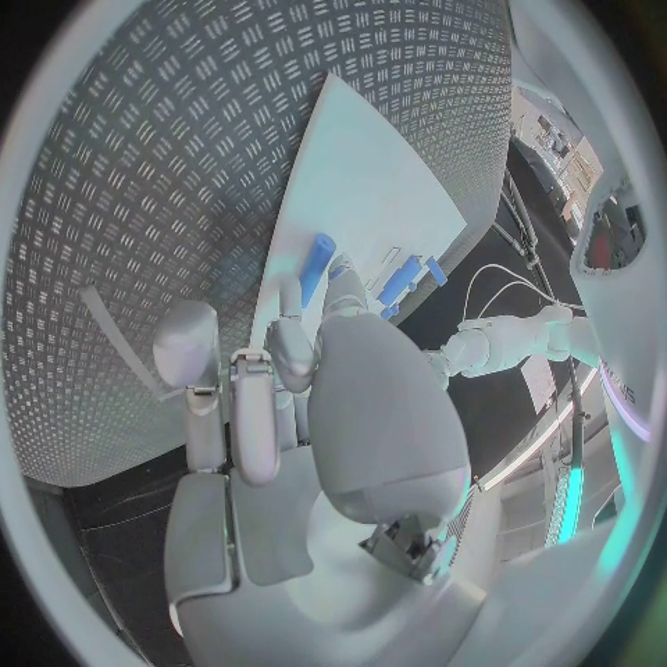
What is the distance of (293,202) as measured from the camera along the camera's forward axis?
0.301 ft

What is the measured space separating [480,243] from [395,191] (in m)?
0.74

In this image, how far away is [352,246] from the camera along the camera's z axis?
150mm

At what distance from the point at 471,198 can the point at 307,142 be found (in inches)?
12.09

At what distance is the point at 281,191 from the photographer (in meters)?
0.09

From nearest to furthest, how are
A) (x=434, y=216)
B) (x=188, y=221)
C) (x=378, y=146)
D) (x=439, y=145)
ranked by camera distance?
(x=188, y=221)
(x=378, y=146)
(x=439, y=145)
(x=434, y=216)

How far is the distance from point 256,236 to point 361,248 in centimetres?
9.4

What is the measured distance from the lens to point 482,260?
1.917 ft

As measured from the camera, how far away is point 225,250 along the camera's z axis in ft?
0.31

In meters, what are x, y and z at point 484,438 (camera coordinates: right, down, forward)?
(0.916, 0.493, 0.802)

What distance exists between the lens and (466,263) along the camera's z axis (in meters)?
0.63

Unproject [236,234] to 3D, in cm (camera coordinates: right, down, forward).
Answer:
(-5.0, -4.4, 9.2)

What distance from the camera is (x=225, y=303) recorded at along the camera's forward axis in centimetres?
12.4

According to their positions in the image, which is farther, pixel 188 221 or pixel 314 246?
pixel 314 246

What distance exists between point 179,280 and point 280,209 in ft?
0.22

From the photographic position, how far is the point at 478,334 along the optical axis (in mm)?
330

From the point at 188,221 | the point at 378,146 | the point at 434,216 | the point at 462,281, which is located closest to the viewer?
the point at 188,221

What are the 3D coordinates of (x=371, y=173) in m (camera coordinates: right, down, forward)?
(0.029, -0.082, 0.102)

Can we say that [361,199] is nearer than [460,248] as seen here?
Yes

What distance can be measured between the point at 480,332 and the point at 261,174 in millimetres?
453

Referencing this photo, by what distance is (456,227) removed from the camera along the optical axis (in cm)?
26.5
